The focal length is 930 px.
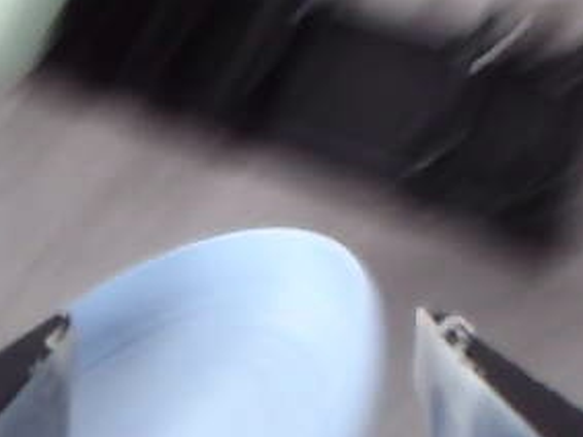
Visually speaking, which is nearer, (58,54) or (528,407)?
(528,407)

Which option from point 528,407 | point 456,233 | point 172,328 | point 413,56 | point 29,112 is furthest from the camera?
point 29,112

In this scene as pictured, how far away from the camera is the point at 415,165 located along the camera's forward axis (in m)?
0.494

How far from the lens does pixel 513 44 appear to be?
0.516m

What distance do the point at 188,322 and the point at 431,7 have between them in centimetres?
26.3

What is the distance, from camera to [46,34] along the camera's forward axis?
48.1 cm

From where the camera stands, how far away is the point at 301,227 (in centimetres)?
51.2

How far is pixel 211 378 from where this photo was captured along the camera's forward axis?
1.226 ft

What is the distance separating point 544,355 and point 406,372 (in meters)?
0.068

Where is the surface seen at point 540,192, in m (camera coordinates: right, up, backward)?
(0.123, 0.013, -0.464)

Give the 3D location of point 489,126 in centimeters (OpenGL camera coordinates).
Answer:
(10.7, 5.0, -50.2)

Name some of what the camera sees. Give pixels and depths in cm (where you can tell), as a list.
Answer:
- blue plate [207, 431]
- plate rack [410, 89]: 52.3 cm

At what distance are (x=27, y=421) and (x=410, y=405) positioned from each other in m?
0.380

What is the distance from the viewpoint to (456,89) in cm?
50.9

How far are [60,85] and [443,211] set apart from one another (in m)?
0.252

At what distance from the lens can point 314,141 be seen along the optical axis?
20.07 inches

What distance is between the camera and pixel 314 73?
21.15 inches

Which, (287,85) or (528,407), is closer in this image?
(528,407)
